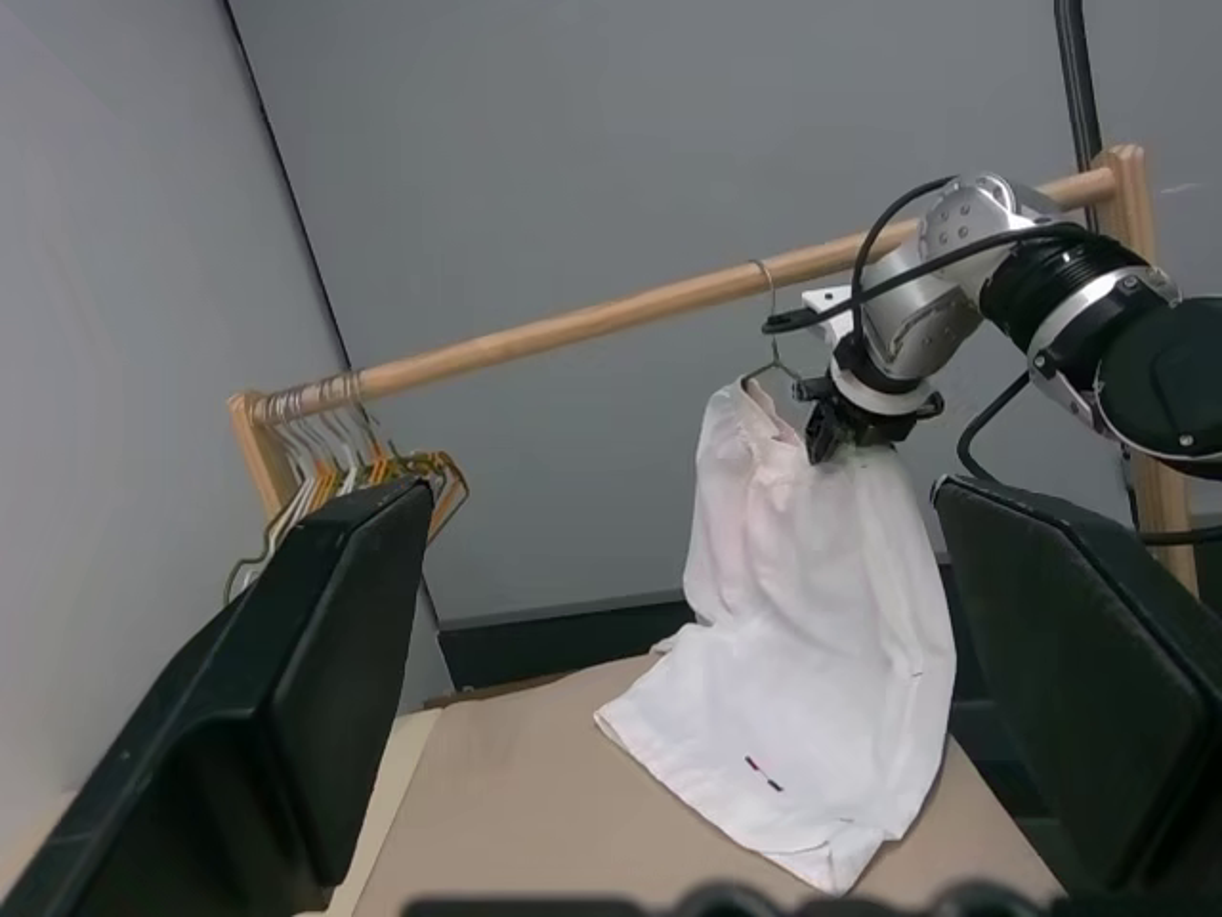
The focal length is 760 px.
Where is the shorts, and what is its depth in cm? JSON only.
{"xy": [814, 631], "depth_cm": 57.1}
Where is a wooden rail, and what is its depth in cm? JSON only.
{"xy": [631, 306], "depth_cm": 58.5}
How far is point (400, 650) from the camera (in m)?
0.088
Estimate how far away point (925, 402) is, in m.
0.484
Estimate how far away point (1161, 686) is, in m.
0.061
